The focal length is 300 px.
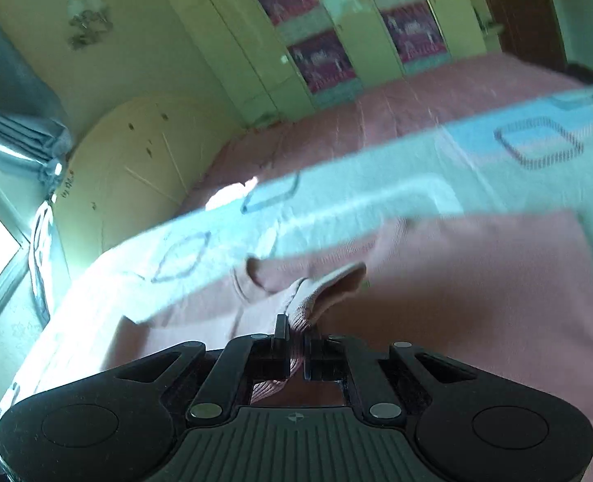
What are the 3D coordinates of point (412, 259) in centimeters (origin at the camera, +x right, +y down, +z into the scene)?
(10.5, 1.6, 26.3)

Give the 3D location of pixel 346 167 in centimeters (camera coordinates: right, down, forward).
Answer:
(7.7, -11.4, 45.9)

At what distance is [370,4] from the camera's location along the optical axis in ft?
5.452

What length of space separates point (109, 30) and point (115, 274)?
1.530 metres

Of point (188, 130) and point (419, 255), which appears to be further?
point (188, 130)

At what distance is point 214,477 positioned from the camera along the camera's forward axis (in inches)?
1.48

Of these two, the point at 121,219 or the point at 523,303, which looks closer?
the point at 523,303

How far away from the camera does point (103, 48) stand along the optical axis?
115.7cm

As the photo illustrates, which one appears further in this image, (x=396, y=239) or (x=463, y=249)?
(x=396, y=239)

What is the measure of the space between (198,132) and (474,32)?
2167 mm

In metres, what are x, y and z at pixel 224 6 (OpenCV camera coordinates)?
(-0.544, -1.780, 1.762)

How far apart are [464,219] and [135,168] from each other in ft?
4.471

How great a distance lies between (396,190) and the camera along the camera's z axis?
14.07 inches

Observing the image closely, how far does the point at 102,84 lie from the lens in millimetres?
1156

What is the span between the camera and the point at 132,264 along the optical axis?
576 millimetres

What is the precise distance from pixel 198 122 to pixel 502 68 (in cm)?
177.3

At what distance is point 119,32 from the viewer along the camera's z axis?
126.6cm

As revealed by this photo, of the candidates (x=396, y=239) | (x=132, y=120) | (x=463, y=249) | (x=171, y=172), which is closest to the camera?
(x=463, y=249)

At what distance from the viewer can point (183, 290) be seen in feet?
1.365

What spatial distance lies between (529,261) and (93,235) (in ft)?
4.034

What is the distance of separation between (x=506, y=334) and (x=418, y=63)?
7.715 ft

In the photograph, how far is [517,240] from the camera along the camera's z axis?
213 millimetres

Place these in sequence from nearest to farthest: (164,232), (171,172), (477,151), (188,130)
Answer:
(477,151) → (164,232) → (171,172) → (188,130)
